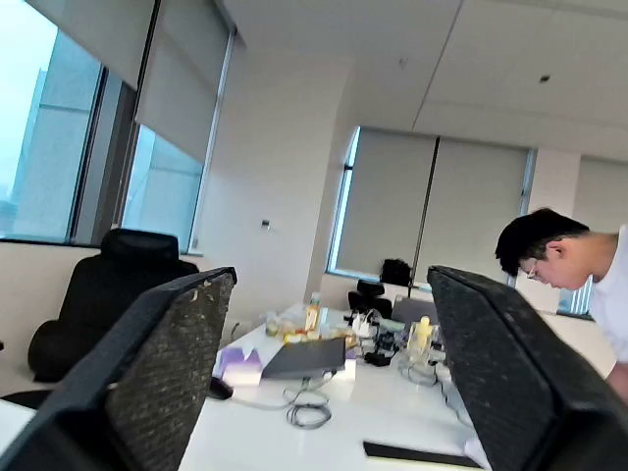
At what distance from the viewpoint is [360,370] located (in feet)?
3.28

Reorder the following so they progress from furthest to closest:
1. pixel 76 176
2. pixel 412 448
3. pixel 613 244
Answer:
pixel 76 176 → pixel 613 244 → pixel 412 448

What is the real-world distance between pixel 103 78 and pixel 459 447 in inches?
85.25

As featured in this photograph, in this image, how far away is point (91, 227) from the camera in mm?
1512

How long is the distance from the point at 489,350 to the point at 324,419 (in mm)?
678

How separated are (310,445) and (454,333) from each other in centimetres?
58.2

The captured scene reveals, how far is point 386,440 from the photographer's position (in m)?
0.61

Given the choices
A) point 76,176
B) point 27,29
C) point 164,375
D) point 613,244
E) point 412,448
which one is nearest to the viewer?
point 164,375

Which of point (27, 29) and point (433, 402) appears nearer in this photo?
point (433, 402)

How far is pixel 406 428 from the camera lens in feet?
2.22

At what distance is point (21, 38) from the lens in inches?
45.51

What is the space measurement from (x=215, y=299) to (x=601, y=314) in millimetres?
1144

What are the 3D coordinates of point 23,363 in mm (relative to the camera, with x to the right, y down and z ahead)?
(-1081, 388, 1055)

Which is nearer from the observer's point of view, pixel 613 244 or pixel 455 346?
pixel 455 346

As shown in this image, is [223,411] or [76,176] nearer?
[223,411]

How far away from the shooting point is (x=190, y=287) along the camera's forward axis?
0.07m

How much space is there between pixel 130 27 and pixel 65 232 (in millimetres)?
1079

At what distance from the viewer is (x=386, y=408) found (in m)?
0.76

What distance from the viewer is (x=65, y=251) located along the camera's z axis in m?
1.21

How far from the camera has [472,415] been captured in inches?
2.81

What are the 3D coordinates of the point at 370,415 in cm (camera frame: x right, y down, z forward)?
(10.8, 37.9, 70.5)

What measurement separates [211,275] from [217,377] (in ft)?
2.33

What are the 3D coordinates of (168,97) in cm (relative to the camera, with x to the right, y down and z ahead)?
(-97.1, -97.7, 185.3)
